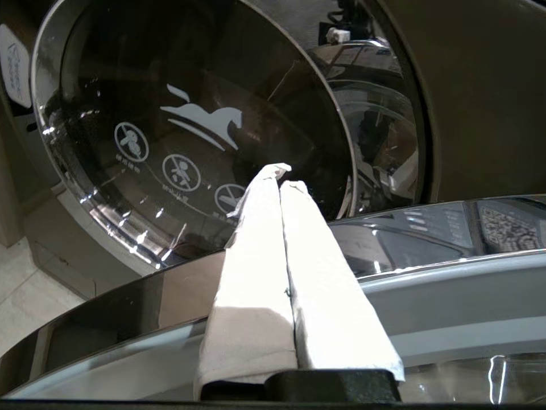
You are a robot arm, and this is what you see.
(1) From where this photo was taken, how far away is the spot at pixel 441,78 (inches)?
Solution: Roughly 11.6 in
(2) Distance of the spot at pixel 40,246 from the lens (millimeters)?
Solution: Roughly 693 mm
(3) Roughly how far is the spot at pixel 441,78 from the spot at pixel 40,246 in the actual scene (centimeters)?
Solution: Roughly 73.9 cm
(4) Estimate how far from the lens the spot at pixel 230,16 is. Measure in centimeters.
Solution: Roughly 31.4 cm
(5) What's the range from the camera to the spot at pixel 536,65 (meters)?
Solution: Roughly 0.274 m
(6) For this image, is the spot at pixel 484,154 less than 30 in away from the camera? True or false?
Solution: True
